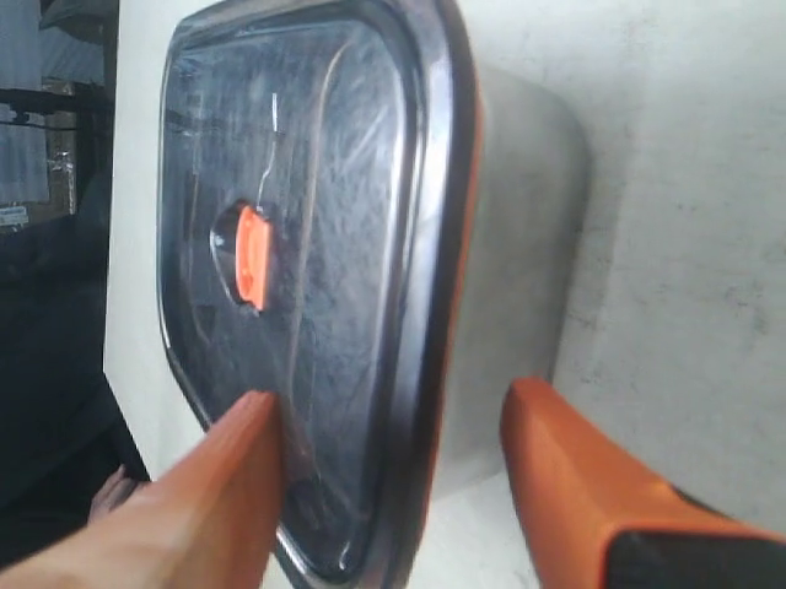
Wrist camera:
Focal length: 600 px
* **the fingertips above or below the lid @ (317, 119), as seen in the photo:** below
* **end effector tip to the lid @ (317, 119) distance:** 3 in
